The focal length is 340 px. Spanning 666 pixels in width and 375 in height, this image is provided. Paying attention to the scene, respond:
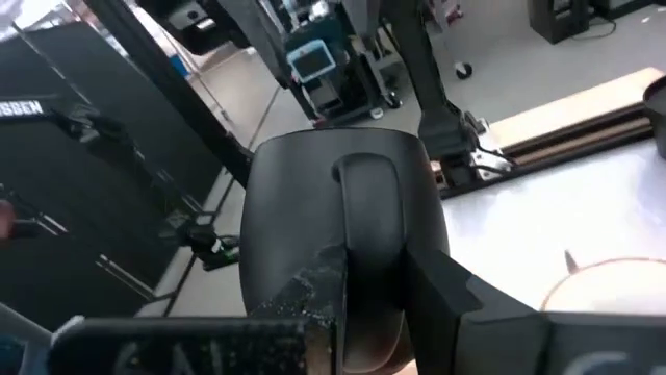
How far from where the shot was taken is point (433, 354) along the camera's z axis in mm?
69

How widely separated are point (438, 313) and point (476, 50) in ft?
10.06

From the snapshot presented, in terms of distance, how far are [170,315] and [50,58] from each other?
6.512ft

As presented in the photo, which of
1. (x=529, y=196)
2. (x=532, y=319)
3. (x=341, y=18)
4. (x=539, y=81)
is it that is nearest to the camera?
(x=532, y=319)

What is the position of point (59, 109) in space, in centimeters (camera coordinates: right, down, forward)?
(-48.7, -14.0, 58.7)

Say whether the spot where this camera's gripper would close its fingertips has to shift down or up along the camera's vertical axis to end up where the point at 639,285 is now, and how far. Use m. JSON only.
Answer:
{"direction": "down", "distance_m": 0.029}

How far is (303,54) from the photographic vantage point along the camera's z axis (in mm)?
2416

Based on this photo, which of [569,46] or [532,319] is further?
[569,46]

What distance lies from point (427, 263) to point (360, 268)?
19mm

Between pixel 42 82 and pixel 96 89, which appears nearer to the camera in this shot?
pixel 42 82

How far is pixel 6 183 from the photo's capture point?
6.174 feet

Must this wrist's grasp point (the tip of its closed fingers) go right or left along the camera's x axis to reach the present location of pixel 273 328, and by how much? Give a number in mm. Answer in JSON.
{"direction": "left", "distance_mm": 17}

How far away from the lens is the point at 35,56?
224.0cm

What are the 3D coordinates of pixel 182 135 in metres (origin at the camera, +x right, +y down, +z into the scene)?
(-1.488, -0.519, 3.272)

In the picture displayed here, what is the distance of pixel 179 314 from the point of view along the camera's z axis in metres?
2.21

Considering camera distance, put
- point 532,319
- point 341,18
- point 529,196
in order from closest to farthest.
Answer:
point 532,319, point 529,196, point 341,18

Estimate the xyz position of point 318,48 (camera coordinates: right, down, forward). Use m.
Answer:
(-0.111, -1.000, 2.382)

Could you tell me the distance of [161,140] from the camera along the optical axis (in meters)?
3.01

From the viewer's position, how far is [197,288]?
7.639ft

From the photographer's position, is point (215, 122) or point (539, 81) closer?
point (215, 122)

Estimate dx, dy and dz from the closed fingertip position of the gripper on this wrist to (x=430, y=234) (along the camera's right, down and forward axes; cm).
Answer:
(2.2, -0.3, 0.3)

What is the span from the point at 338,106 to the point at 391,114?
1.606 ft

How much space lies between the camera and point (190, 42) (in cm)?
21.7

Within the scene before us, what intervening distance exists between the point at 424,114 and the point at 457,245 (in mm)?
220

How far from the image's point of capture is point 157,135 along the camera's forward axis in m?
2.97

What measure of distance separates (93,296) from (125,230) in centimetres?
48.7

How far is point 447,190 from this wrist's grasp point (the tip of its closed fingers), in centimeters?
54.3
